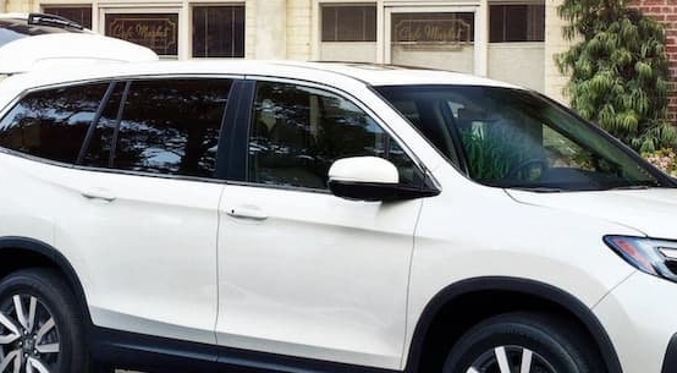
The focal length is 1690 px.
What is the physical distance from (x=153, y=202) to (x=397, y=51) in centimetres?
1349

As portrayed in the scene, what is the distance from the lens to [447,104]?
7671mm

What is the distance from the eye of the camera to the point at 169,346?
26.3 feet

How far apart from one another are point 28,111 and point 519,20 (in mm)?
12645

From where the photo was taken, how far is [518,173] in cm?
729

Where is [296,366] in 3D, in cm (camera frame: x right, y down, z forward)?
(-19, 80, 752)

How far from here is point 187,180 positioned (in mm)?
8013

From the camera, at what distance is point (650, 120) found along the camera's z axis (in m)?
19.4

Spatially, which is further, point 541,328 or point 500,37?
point 500,37

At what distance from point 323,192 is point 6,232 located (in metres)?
2.02

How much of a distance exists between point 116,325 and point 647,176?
104 inches

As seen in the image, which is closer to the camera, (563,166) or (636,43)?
(563,166)

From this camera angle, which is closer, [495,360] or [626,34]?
[495,360]

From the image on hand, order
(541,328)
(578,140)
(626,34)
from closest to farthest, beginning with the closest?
(541,328) < (578,140) < (626,34)

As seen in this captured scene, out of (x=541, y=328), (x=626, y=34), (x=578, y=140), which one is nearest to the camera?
(x=541, y=328)

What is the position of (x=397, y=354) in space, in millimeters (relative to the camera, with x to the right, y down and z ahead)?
(252, 710, 7169)

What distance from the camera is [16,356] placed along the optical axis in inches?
344

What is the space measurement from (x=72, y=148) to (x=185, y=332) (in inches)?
50.3

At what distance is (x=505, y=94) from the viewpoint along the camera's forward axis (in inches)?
317

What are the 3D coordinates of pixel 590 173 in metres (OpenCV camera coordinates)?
(1.13, -0.06, 7.62)

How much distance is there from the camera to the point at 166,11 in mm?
22539

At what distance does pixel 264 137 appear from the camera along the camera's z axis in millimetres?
7875

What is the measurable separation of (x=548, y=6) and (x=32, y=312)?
1293cm
